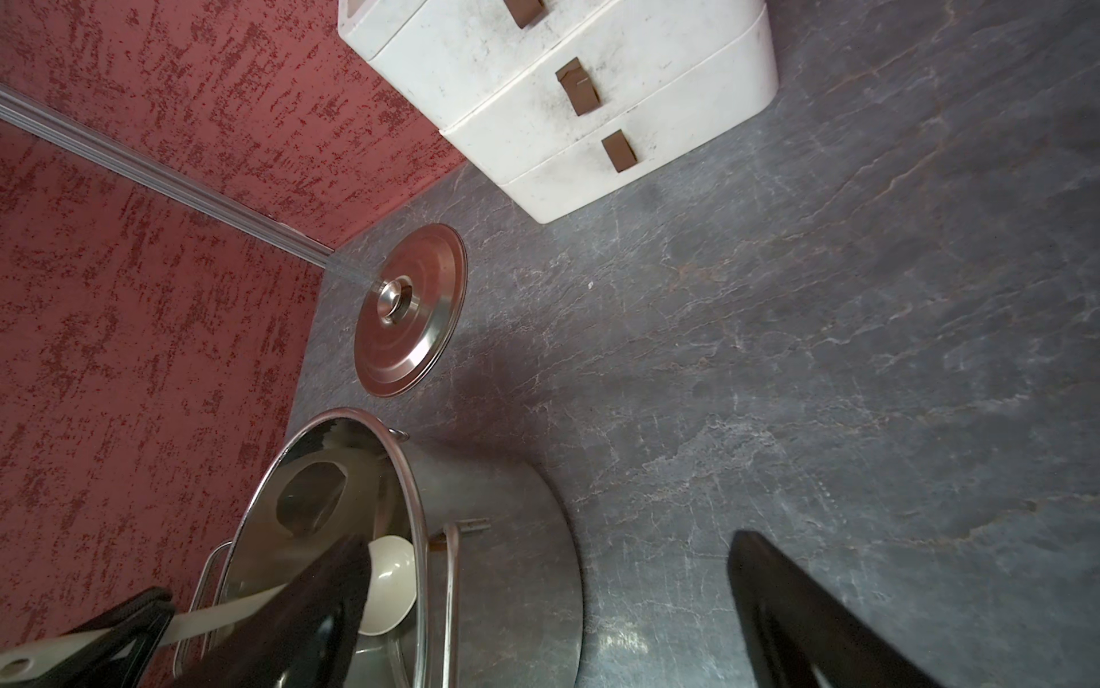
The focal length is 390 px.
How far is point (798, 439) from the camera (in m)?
0.258
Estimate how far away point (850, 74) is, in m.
0.308
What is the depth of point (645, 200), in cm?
39.0
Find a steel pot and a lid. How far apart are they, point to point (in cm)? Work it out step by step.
Steel pot: at (490, 629), depth ≈ 22.5 cm
Lid: at (418, 292), depth ≈ 56.6 cm
Difference across the image ≈ 26.7 cm
Depth difference = 56.6 − 22.5 = 34.1 cm
Straight-line distance = √(difference across the image² + depth difference²) = √(26.7² + 34.1²) = 43.3 cm
